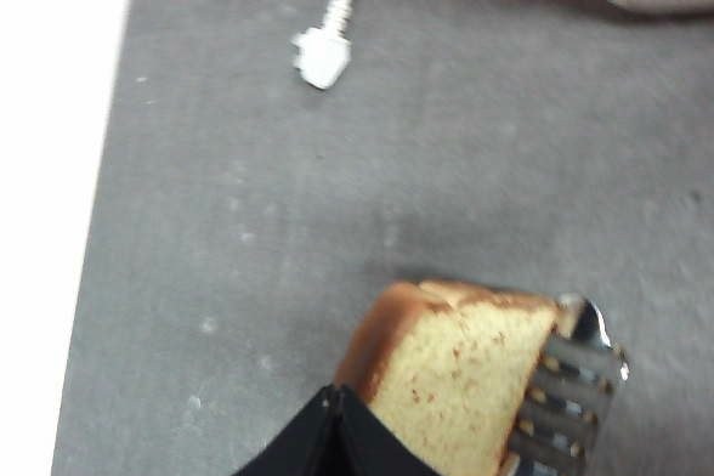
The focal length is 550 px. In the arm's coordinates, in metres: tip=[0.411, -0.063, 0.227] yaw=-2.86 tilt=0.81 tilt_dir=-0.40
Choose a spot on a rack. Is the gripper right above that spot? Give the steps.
Rack: at (556, 414)
Going straight down, the gripper lands at: (586, 375)
Offset right in the picture ≈ -0.016 m
Offset up in the picture ≈ -0.022 m
Picture right, in the arm's axes = (cos(yaw), sin(yaw)) = (cos(-2.86), sin(-2.86)) = (-0.961, -0.278)
Picture up, in the arm's axes = (-sin(yaw), cos(yaw)) = (0.278, -0.961)
Move = offset right * picture right + offset up * picture up = -0.016 * (-0.961, -0.278) + (-0.022) * (0.278, -0.961) = (0.009, 0.026) m
New position = tip + move = (0.411, -0.063) + (0.009, 0.026) = (0.420, -0.037) m
Length of the move = sqrt(0.009^2 + 0.026^2) = 0.028 m
Lined up (within 0.02 m)? 0.028 >= 0.02, so no
